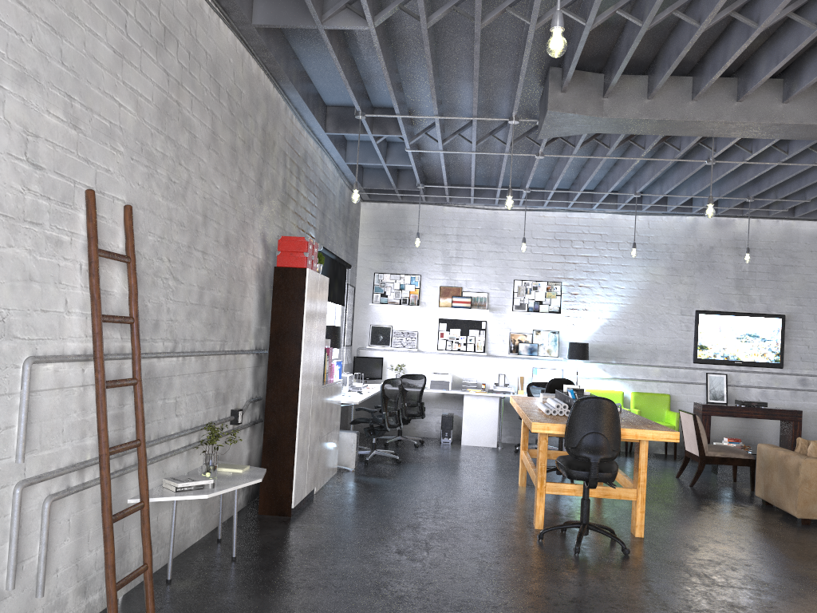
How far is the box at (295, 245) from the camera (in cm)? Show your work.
Edges: (278, 243), (313, 245)
Physical size ≈ 29.6 cm
Size in pixels = √((313 − 278)² + (245 − 243)²) = 35 px
Focal length ≈ 710 px
Depth = focal length × physical size / size in pixels = 710 × 29.6 / 35 = 600.5 cm
